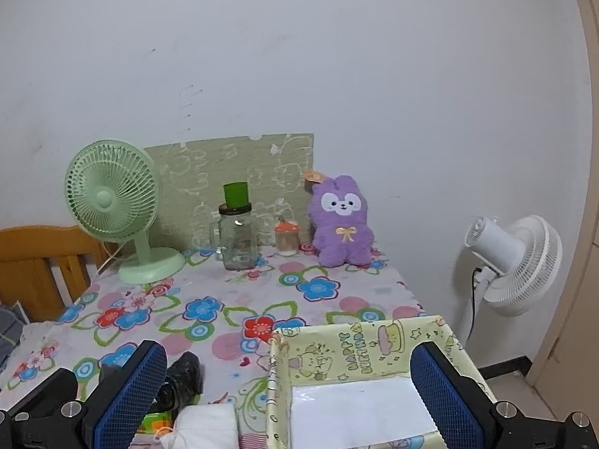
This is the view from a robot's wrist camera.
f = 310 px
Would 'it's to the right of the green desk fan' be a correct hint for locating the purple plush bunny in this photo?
Yes
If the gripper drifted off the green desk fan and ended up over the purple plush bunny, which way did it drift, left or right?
Right
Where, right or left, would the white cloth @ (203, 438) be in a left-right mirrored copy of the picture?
Right
